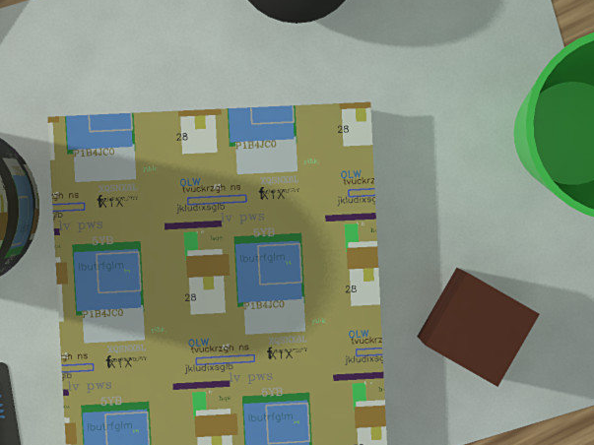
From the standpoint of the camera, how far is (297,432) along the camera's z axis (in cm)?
63.7

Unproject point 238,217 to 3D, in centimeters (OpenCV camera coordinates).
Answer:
(-2.6, -0.2, 63.4)

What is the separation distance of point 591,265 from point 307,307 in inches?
5.36

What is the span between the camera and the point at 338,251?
0.635 meters

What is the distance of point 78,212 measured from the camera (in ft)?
2.077

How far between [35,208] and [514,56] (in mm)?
230

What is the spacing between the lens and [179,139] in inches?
24.92

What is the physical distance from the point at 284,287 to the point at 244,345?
3.1 cm

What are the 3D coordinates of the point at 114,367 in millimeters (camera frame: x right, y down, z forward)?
(-82, 65, 635)

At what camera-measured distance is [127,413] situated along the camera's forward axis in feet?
2.086

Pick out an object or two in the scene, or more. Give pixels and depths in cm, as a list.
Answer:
- cube [477,326]: 62.0 cm

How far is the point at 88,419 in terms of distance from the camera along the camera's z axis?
636 mm

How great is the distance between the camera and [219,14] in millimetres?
651

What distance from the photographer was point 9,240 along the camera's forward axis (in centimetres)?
58.8
